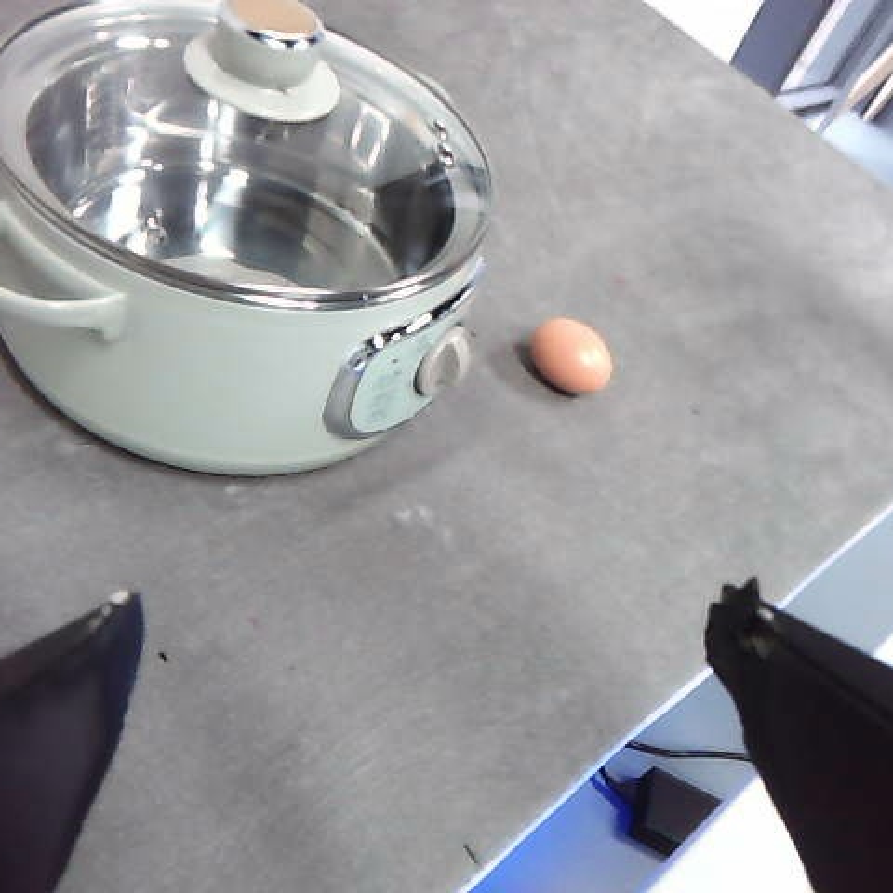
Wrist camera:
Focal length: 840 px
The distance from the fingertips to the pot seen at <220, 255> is 44 cm.
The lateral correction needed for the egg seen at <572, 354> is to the right.
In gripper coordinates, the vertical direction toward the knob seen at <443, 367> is down.
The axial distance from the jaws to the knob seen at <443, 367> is 30 cm.
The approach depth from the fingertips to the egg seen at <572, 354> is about 42 cm.
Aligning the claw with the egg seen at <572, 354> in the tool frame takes 9 cm right and 6 cm down.
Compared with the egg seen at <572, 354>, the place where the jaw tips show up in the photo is lower.
